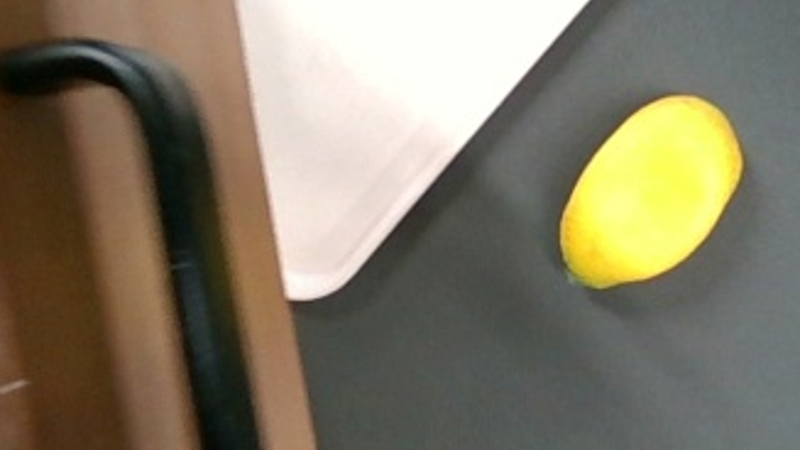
For a vector drawn from the yellow lemon to the black bar handle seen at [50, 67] in image coordinates, does its horizontal component point right or left? Answer in JSON.
Answer: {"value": "left"}
If the camera's view of one object were obstructed by the other after lining them up, which would be getting obstructed, the black bar handle or the yellow lemon? Answer in JSON.
Answer: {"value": "the yellow lemon"}
If I flick the black bar handle sideways toward whichever left-or-right border of the image is farthest, does it go left or right? Answer in JSON.
Answer: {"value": "right"}
If the picture were mirrored top-to-bottom, would the yellow lemon then sit nearer the top edge than the black bar handle? Answer in JSON.
Answer: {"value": "yes"}
Suppose the gripper picks items starting from the bottom of the frame and working up. Which of the black bar handle or the yellow lemon does it pick second? Answer in JSON.
Answer: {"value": "the black bar handle"}
If a crop mistakenly cut the yellow lemon out of the photo, which half was removed, right or left? Answer in JSON.
Answer: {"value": "right"}
